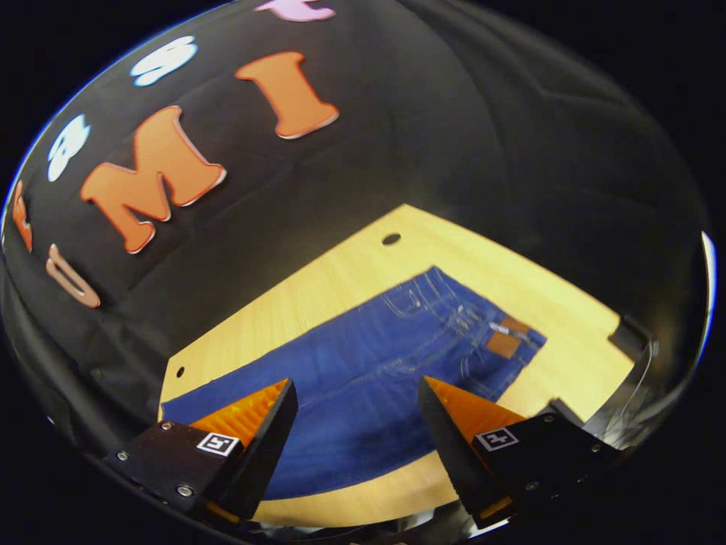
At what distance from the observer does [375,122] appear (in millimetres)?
552

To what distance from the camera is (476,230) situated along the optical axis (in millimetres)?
824

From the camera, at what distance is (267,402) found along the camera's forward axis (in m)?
0.105

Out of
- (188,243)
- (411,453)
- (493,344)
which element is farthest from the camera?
(188,243)

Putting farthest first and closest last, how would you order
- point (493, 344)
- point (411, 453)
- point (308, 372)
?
1. point (308, 372)
2. point (493, 344)
3. point (411, 453)

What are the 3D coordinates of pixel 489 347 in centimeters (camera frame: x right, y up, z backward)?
(17.4, -11.4, -28.3)

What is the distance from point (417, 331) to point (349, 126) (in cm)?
58.6

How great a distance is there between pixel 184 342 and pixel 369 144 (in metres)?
0.994

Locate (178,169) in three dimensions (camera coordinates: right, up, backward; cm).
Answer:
(-45.0, 29.6, -41.3)

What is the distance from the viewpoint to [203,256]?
0.571 m

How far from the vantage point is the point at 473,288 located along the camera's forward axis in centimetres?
41.5

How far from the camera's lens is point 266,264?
26.56 inches

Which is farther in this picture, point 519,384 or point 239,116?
point 239,116

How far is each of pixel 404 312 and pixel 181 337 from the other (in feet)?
2.635

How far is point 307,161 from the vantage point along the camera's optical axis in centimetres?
55.2

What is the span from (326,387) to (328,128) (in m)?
0.663

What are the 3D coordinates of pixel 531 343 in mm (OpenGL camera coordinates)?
(222, -102, -247)

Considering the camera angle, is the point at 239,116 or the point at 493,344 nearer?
the point at 493,344

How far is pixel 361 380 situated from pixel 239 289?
20.81 inches

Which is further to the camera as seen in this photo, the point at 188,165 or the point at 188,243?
the point at 188,243

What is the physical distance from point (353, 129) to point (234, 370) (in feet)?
2.569

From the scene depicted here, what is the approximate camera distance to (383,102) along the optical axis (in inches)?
20.48

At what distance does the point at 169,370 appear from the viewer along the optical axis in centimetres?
65.8
